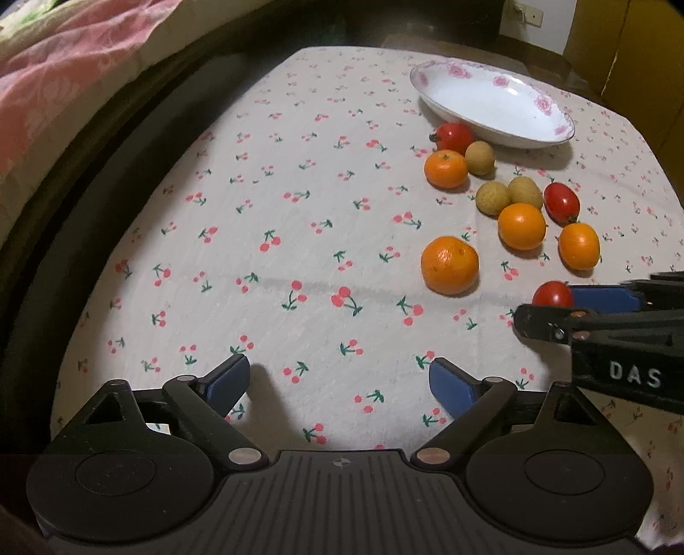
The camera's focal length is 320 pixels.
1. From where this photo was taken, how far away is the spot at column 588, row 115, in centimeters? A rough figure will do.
Approximately 32 cm.
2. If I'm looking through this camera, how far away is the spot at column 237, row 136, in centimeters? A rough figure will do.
Approximately 27 cm.
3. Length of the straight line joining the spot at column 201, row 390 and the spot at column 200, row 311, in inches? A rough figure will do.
Approximately 4 in.
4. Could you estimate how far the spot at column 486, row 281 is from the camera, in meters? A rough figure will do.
Approximately 0.19 m.
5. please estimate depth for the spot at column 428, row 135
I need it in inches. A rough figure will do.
Approximately 10 in.
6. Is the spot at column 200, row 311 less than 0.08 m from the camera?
No.
